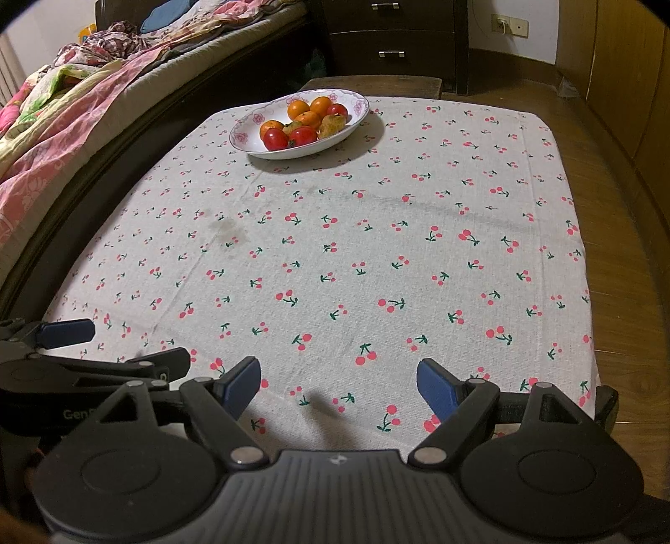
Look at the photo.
how far away is the spot at pixel (x=536, y=208) from the camera in this shot
(in mm) Answer: around 244 millimeters
Tell me the distance from the viewpoint to the spot at pixel (x=403, y=186). (in mm) Answer: around 288 millimeters
What is the Euclidean distance between the spot at pixel (x=403, y=186) and the spot at pixel (x=530, y=378)? (in mm) Answer: around 207 millimeters
Along the viewing direction, how far away is the spot at pixel (x=272, y=418)? (in mm) Answer: around 189 millimeters
how far away is the spot at pixel (x=202, y=206) from the camera in this shot
(in mm) Answer: around 331 millimeters
Report the depth difference of the spot at pixel (x=197, y=65) with respect to the spot at pixel (x=530, y=378). (in mm) Answer: around 301 millimeters
Calculate the distance from the spot at pixel (x=202, y=206) to the spot at pixel (x=272, y=418). (in mm) Answer: around 257 millimeters
How far do you reckon the spot at pixel (x=536, y=208) is from the spot at pixel (x=151, y=510)? (in mm) Answer: around 323 millimeters
